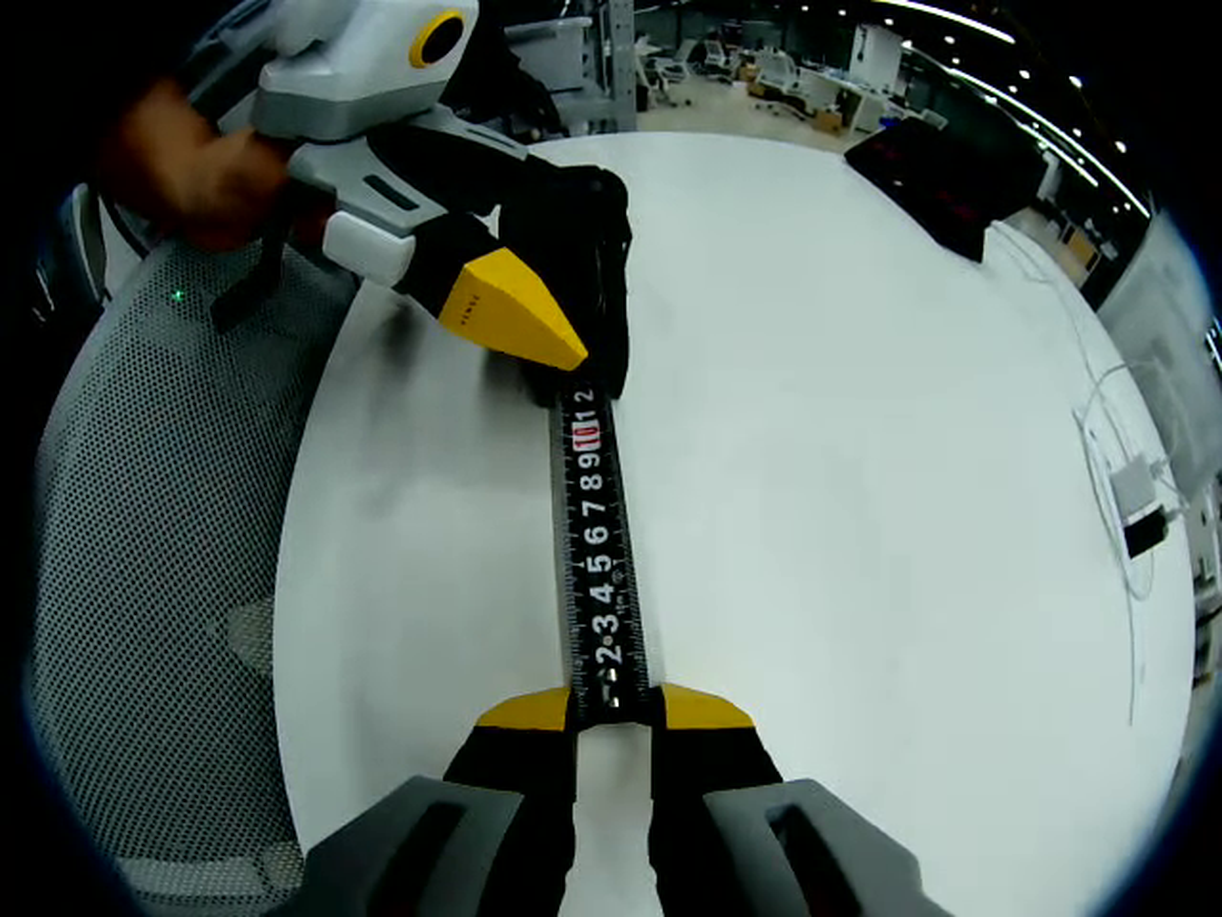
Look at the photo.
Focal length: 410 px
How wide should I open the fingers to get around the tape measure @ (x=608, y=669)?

0.9 in.

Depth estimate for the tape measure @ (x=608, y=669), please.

4.3 in.

